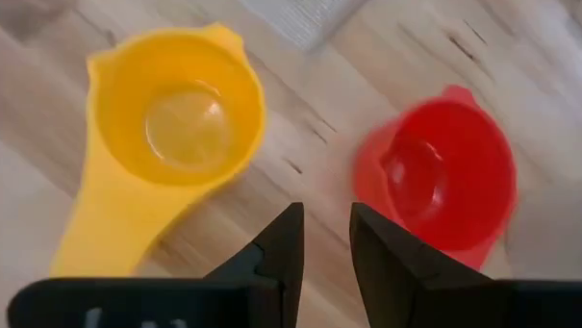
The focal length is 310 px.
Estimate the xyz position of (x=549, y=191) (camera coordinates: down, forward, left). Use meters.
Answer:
(0.022, 0.239, -0.204)

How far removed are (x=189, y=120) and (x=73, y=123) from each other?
0.06 m

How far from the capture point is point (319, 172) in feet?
0.66

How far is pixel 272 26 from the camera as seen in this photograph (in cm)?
20.4

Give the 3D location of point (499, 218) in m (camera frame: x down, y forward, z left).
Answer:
(0.031, 0.171, -0.117)

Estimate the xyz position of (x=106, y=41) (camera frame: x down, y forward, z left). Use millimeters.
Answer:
(-70, 180, 105)

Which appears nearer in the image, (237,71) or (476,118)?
(237,71)

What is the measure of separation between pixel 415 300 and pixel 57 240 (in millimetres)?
178

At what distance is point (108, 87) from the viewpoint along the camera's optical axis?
13.7 cm

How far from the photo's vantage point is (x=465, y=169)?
0.19 m

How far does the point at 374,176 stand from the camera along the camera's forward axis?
0.580 feet

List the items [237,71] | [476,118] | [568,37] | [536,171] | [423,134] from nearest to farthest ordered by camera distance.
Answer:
[237,71]
[476,118]
[423,134]
[536,171]
[568,37]

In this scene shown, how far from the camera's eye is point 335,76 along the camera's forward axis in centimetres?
21.0

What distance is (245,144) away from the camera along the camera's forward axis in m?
0.16

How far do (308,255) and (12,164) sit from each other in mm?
167

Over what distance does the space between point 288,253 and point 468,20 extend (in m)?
0.26

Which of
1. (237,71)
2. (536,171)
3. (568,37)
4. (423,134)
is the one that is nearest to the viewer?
(237,71)

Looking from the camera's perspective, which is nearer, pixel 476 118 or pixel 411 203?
pixel 476 118

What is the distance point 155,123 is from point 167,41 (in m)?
0.05

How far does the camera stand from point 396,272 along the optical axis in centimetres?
6.8

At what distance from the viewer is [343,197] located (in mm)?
202

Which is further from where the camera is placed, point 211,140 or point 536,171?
point 536,171

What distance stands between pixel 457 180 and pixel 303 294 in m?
0.12
